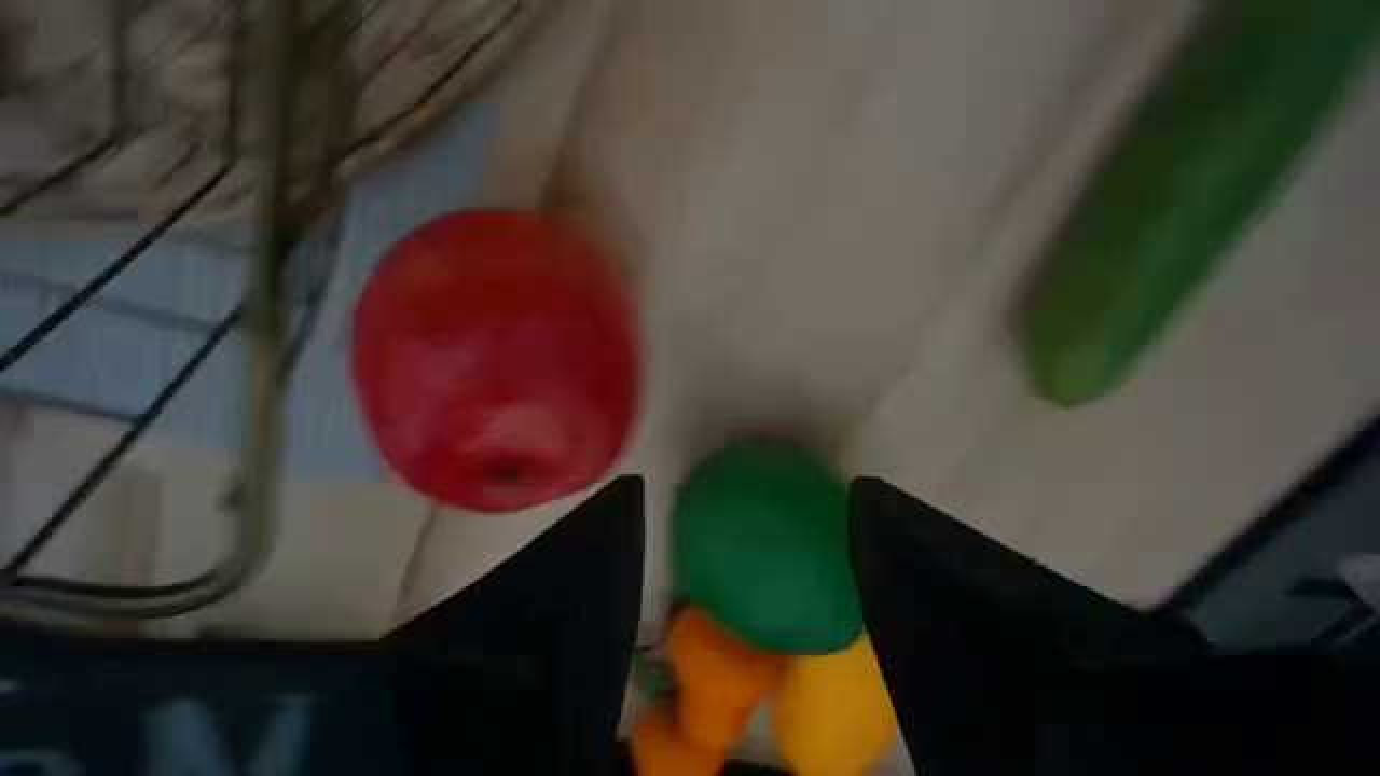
The red apple measures 7.2 cm across.
The red apple sits 16.3 cm from the camera.
